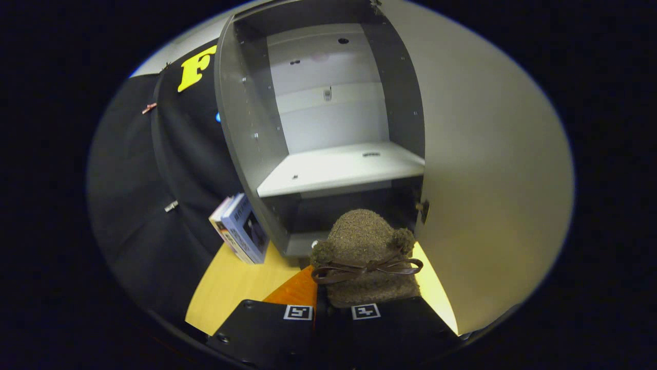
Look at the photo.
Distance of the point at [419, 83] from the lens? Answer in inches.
7.9 inches

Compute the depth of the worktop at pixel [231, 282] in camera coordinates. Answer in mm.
434 millimeters

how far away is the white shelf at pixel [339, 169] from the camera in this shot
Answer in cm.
33.3 centimeters

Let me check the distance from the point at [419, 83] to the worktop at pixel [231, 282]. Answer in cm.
81.3 centimeters

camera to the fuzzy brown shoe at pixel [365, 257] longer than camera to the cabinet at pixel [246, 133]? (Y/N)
N

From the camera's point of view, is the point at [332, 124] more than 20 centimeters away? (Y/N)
Y

